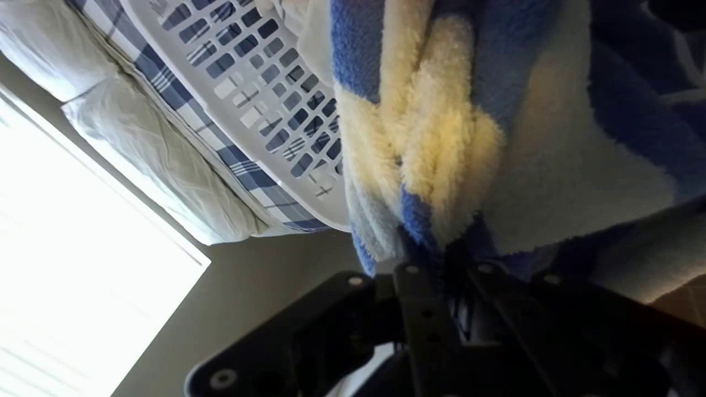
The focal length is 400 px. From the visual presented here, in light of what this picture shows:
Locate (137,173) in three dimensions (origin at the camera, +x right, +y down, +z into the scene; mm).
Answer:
(-736, -90, 1368)

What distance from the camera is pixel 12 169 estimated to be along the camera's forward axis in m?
1.34

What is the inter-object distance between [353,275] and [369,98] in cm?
6.7

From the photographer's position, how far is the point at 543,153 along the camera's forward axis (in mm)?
149

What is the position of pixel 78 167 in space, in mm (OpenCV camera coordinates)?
(-1008, -121, 1476)

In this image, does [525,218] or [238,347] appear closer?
[238,347]

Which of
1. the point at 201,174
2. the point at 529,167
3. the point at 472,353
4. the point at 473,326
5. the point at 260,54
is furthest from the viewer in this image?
the point at 201,174

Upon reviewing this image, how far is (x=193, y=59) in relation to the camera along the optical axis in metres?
0.71

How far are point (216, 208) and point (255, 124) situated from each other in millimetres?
658

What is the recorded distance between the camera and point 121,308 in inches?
60.43

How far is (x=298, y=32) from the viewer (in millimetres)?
819

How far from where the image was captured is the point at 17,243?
132.3 centimetres

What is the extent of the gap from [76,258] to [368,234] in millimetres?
1626

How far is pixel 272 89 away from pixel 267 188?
0.47 metres

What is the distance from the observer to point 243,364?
3.43 inches

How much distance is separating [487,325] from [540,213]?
2.32 inches

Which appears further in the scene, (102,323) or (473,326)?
(102,323)

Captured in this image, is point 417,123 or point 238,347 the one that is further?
point 417,123

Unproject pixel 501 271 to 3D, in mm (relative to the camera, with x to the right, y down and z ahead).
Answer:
(47, 23, 130)

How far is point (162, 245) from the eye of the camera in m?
1.66

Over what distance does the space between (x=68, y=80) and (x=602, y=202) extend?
4.793 feet

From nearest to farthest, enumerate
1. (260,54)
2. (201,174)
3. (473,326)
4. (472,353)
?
(472,353) → (473,326) → (260,54) → (201,174)

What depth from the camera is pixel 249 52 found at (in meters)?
0.79
